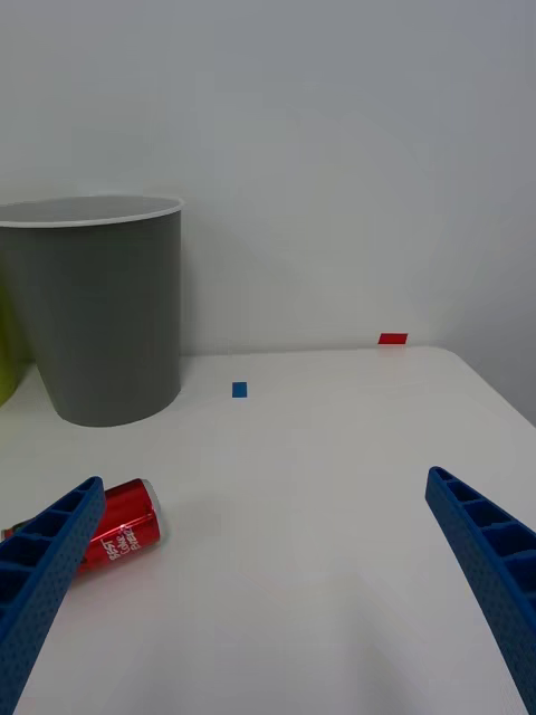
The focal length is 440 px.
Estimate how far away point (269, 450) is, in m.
0.460
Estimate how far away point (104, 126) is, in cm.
51.3
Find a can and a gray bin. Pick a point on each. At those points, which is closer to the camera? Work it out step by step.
Can: pixel (131, 517), depth: about 32.5 cm
Gray bin: pixel (97, 302), depth: about 41.8 cm
Comparison: 32.5 < 41.8
Answer: can
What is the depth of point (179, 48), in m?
0.481
